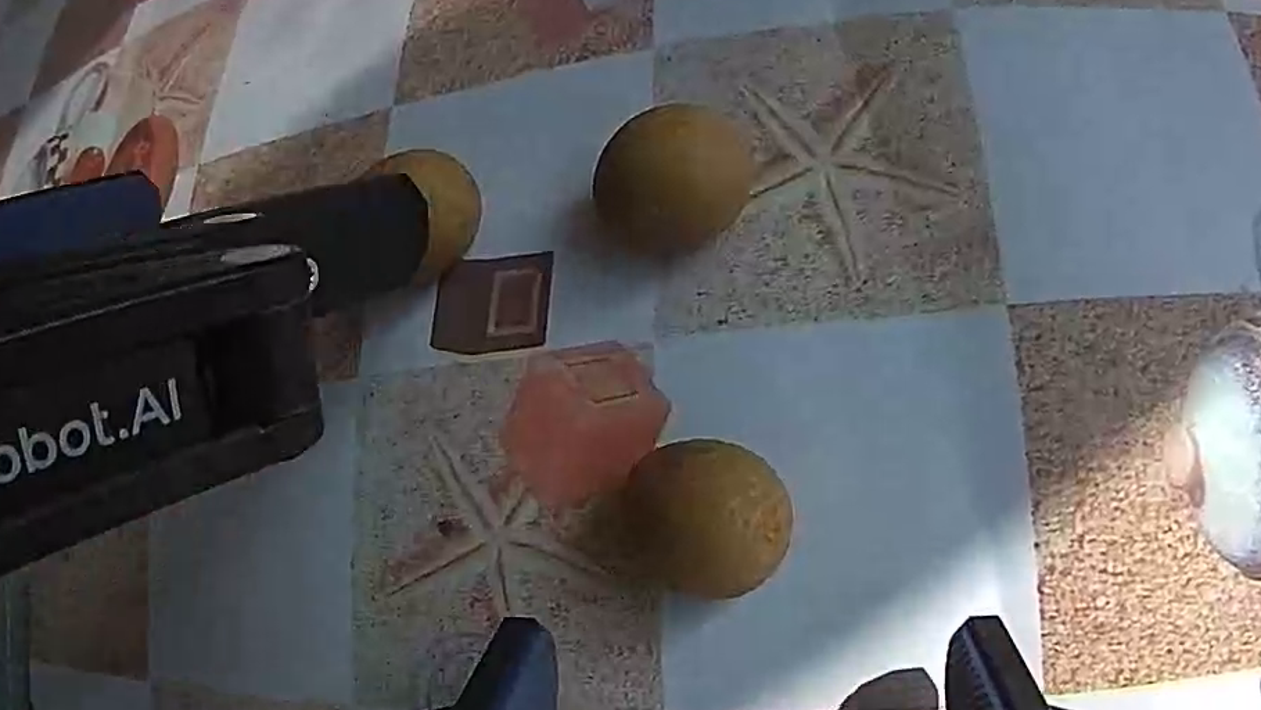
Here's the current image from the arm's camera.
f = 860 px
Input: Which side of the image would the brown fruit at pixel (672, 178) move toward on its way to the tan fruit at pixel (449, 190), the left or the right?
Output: left
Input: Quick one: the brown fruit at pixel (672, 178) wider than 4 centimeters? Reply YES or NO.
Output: NO
